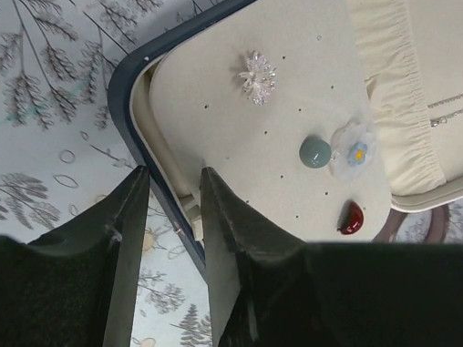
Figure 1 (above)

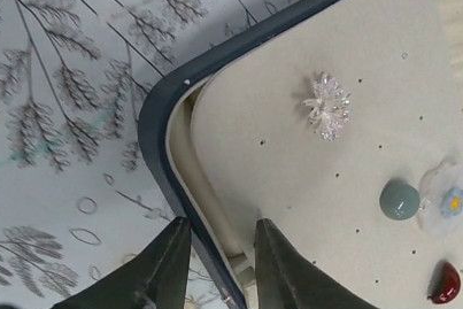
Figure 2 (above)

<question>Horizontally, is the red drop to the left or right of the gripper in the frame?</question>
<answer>right</answer>
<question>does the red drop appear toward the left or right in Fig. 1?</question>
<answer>right</answer>
